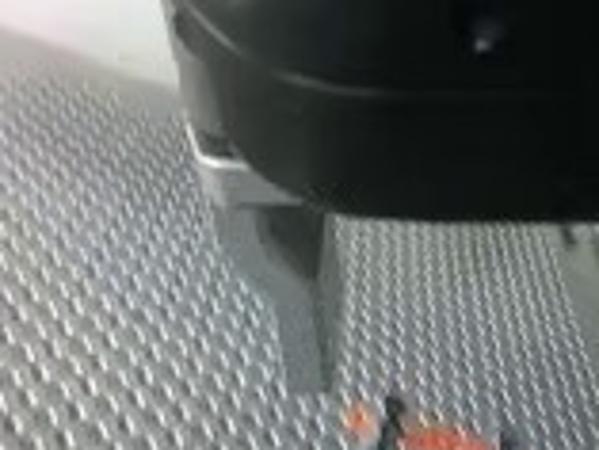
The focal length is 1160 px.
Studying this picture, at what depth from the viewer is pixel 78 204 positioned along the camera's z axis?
0.66 metres

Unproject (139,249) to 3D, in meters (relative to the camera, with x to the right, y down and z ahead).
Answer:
(-0.084, 0.014, 0.633)

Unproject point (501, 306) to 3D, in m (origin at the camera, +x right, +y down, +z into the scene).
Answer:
(0.125, 0.051, 0.711)

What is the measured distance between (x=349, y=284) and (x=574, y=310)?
0.17 m

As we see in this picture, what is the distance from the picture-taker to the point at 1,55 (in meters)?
0.82

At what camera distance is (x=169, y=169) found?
0.74 m

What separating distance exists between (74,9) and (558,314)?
487 mm

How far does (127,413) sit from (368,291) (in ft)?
0.69

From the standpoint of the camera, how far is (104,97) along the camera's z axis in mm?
812

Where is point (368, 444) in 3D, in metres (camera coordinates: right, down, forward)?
(0.014, 0.045, 0.234)

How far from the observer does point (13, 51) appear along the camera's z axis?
0.84m

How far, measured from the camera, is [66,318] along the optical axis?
0.55m

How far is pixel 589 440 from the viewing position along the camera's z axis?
1.946 feet

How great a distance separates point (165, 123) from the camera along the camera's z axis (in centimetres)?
80.7

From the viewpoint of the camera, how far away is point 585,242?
86.5 centimetres
